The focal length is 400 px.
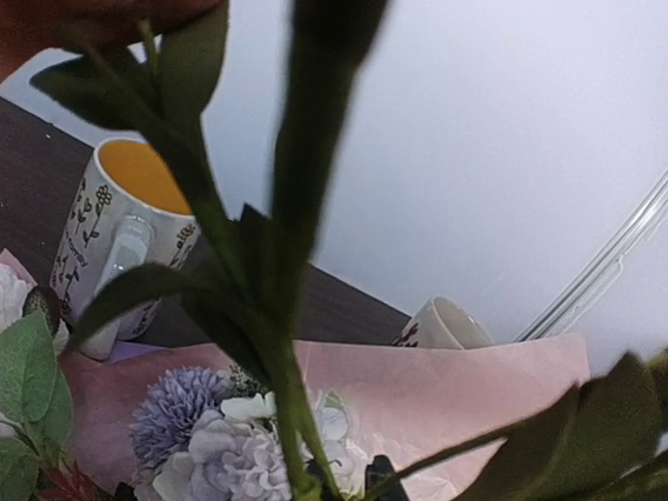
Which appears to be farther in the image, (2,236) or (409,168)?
(409,168)

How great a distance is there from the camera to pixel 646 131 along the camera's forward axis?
591mm

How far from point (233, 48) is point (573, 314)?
81.4 centimetres

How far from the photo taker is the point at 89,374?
0.21 metres

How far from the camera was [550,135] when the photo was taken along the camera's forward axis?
568 mm

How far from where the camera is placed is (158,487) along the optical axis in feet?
0.42

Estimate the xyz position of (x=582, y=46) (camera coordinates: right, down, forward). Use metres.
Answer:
(0.396, -0.334, 0.493)

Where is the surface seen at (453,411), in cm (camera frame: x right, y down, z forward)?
(9.5, 12.7, 28.6)

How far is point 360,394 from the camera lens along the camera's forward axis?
0.986ft

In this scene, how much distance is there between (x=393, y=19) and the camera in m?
0.45

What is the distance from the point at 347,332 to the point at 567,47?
0.55m

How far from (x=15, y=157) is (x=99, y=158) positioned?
0.708 ft

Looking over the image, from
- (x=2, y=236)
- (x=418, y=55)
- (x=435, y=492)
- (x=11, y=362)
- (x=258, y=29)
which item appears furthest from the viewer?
(x=418, y=55)

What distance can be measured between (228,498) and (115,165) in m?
0.22

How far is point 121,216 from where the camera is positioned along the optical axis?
19.4cm

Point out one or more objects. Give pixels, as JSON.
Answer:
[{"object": "green leafy stem", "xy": [294, 409]}]

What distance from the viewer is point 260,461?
0.13 metres

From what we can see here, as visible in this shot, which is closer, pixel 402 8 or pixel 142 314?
pixel 142 314
